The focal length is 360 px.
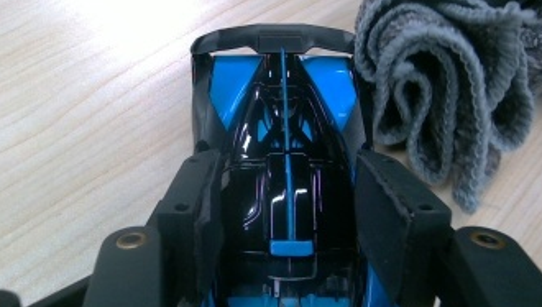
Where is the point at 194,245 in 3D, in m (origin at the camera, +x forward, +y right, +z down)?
(0.070, -0.015, 0.018)

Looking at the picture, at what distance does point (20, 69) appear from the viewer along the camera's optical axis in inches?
6.54

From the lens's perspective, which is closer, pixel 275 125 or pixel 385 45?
pixel 275 125

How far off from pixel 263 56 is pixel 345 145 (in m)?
0.04

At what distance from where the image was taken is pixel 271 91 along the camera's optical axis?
11.2cm

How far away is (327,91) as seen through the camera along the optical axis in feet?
0.39

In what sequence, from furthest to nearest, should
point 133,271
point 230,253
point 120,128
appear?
point 120,128
point 230,253
point 133,271

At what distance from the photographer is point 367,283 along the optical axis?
3.47 inches

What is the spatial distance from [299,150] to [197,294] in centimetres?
4.6

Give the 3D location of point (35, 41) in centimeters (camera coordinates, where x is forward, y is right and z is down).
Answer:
(17.6, -12.0, -5.7)

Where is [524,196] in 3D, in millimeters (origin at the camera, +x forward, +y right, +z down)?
(148, 103, 17)

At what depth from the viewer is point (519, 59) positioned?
4.94 inches

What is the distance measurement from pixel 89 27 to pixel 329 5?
0.13 m

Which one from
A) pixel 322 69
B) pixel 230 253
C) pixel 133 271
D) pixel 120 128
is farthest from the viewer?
pixel 120 128

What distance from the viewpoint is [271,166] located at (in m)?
0.10

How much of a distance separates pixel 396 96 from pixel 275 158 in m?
0.05

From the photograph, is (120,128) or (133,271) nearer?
(133,271)

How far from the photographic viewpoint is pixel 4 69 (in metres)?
0.17

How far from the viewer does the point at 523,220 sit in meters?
0.14

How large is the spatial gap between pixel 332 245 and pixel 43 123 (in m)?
0.14

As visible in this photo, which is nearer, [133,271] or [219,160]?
[133,271]

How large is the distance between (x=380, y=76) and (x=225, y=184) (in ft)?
0.20

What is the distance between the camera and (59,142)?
0.484 ft
